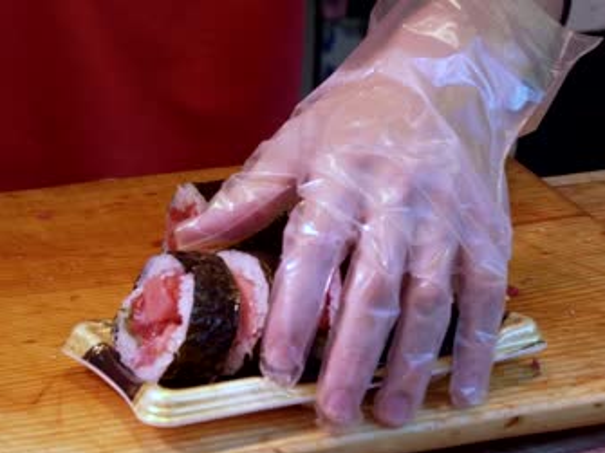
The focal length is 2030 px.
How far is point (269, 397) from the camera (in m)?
0.791
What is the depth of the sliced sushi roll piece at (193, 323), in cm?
80.0
